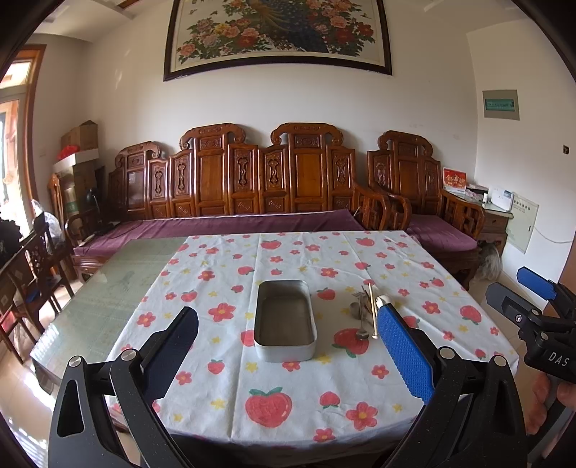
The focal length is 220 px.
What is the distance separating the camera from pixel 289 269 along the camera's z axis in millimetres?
698

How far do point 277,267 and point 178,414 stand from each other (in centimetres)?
51.9

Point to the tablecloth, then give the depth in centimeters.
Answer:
(281, 396), 31.0 centimeters

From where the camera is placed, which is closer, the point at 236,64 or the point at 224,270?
the point at 224,270

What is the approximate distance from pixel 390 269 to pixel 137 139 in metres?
2.022

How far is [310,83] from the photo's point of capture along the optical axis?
1.361 meters

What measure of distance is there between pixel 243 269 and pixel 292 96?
1338 mm

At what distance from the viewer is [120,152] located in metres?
1.433

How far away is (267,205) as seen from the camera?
1569mm

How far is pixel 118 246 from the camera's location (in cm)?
108.9

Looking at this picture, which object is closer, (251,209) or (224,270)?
(224,270)

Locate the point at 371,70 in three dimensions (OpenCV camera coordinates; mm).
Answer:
(640, -1278, 1279)

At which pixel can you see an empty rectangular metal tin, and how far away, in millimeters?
(285,321), 490 millimeters

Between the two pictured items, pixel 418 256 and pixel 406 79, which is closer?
pixel 418 256

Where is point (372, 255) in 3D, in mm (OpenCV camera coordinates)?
(310, 75, 769)

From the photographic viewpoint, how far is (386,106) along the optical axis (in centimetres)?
141.0

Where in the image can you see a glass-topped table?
(108,288)

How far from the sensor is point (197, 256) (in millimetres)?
777

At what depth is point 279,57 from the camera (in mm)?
1257

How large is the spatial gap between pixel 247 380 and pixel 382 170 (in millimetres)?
1621
